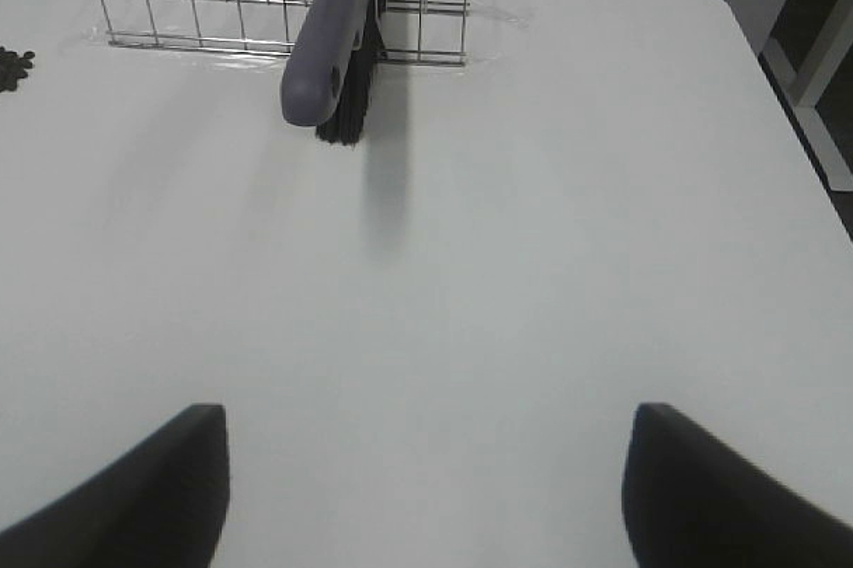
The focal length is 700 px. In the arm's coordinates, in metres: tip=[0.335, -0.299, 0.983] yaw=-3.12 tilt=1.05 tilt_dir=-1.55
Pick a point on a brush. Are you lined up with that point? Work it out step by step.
Brush: pixel (326, 46)
Going straight down, the gripper lands: below the image
Offset right in the image ≈ -0.048 m
Offset up in the image ≈ 0.282 m
Image right, in the arm's axes = (cos(yaw), sin(yaw)) = (cos(-3.12), sin(-3.12)) = (-1.000, -0.022)
Image up, in the arm's axes = (-sin(yaw), cos(yaw)) = (0.022, -1.000)
Move = offset right × image right + offset up × image up = -0.048 × (-1.000, -0.022) + 0.282 × (0.022, -1.000) = (0.054, -0.281) m
New position = tip + move = (0.335, -0.299) + (0.054, -0.281) = (0.389, -0.580) m
Length of the move = √(0.054² + (-0.281)²) = 0.286 m
Lined up (within 0.02 m)? 0.286 ≥ 0.02, so no
